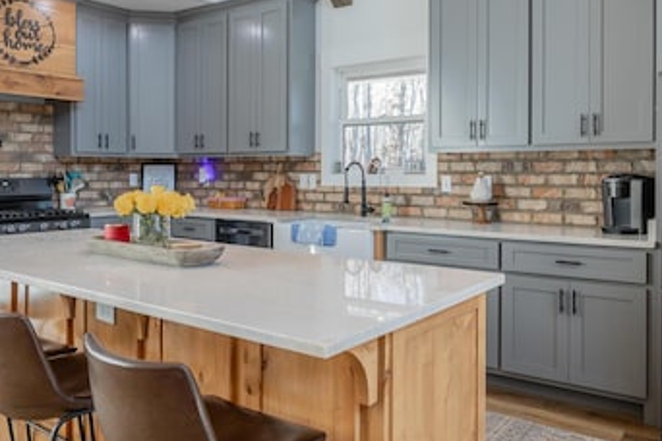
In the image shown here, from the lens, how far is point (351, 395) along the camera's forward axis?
5.51 feet

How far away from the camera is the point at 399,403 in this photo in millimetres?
1710

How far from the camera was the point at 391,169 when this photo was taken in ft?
15.6

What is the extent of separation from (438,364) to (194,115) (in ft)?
13.9

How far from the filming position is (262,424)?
5.62 feet

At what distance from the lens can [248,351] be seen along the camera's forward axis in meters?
1.90

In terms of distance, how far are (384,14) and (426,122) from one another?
41.2 inches

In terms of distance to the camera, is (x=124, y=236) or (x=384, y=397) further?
(x=124, y=236)

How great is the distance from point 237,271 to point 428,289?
2.31ft

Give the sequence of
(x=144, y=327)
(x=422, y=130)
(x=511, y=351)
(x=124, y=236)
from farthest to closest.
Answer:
(x=422, y=130) → (x=511, y=351) → (x=124, y=236) → (x=144, y=327)

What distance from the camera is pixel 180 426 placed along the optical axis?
1358 millimetres

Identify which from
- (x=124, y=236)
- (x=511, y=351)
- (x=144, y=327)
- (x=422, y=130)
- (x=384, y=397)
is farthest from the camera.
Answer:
(x=422, y=130)

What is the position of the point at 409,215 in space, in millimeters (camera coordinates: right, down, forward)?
(578, -40, 4599)

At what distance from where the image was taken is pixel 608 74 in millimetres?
3367

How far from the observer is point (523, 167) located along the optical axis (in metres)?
4.07

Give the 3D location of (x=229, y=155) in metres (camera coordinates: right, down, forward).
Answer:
(-0.85, -0.56, 5.37)

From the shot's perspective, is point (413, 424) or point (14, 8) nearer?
point (413, 424)

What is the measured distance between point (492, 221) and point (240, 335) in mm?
2932

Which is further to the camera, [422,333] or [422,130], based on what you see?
[422,130]

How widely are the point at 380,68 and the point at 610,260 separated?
2372 millimetres

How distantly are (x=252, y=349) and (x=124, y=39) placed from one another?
14.5 feet

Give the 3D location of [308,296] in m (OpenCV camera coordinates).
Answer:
(-0.06, 0.21, 1.78)

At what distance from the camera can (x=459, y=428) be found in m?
2.02
